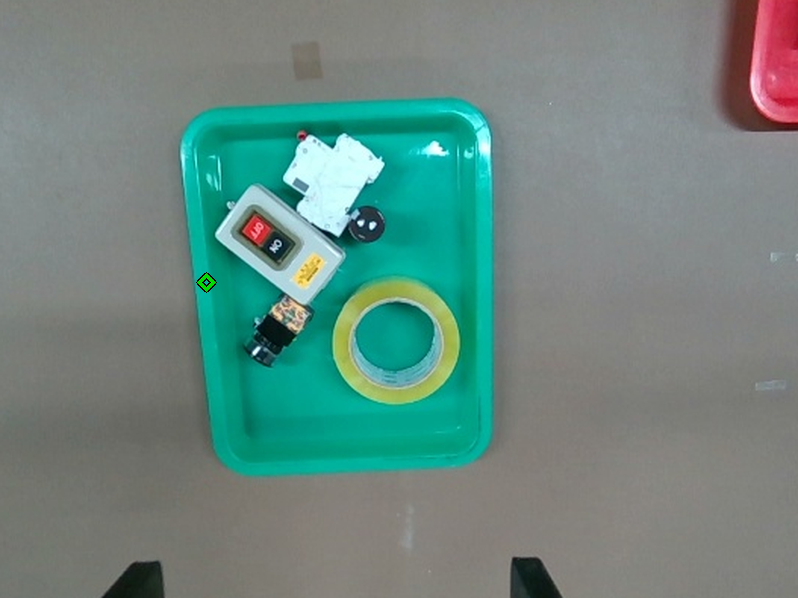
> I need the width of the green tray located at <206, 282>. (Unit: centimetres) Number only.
26.5
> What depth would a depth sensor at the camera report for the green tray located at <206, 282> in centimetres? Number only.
51.7
